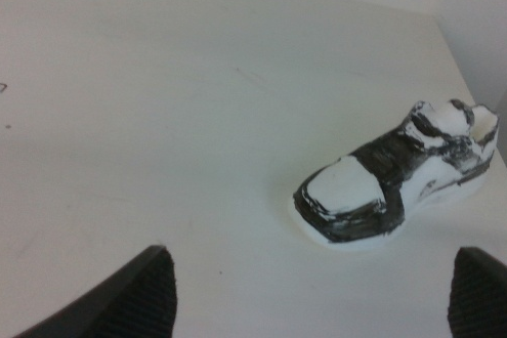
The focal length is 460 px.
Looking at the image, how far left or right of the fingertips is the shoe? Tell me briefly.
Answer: For the shoe: 0.059 m right.
